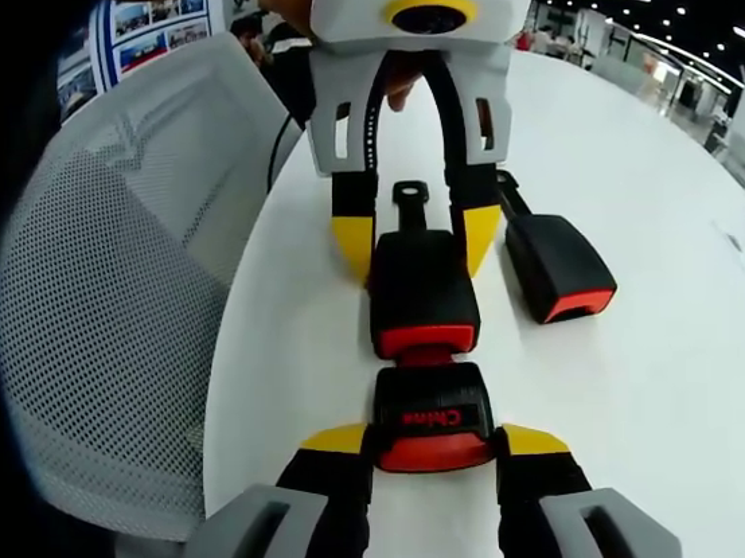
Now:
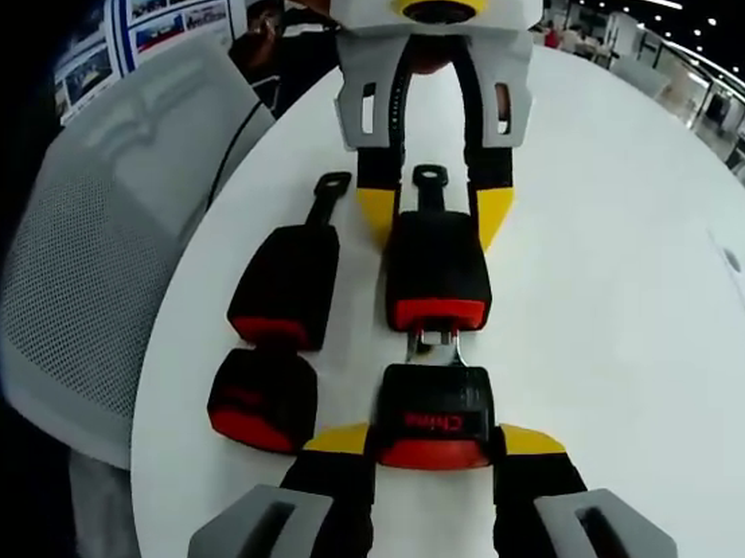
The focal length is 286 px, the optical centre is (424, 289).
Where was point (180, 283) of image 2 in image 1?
[245, 303]
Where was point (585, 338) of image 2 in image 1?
[654, 313]
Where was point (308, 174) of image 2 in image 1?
hidden
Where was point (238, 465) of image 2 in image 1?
[393, 499]
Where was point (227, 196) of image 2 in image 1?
[279, 206]
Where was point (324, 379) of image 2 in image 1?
hidden
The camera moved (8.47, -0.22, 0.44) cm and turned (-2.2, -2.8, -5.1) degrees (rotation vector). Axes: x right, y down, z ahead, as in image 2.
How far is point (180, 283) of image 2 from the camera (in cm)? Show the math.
Match in image 1: (245, 303)
Lens distortion: too large to triangulate
Estimated depth ~ 17.2 cm
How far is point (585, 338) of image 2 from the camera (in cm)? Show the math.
Match in image 1: (654, 313)
Lens distortion: too large to triangulate
Estimated depth ~ 15.9 cm
